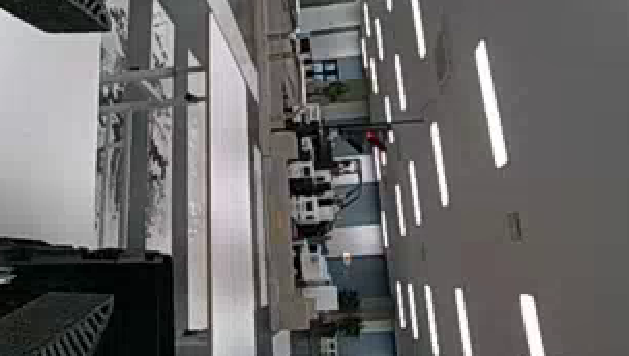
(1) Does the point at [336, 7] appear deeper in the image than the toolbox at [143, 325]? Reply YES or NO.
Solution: YES.
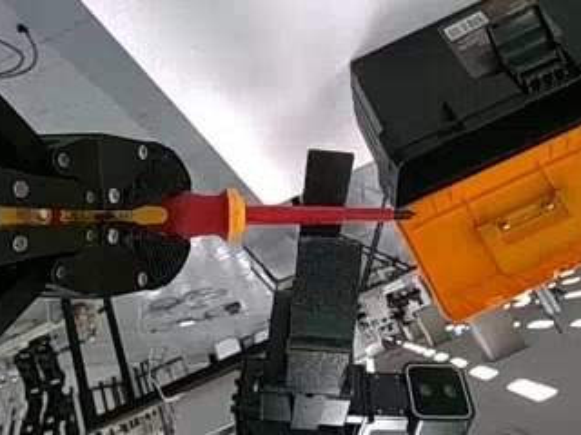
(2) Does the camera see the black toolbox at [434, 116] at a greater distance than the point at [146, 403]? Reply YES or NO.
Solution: NO.
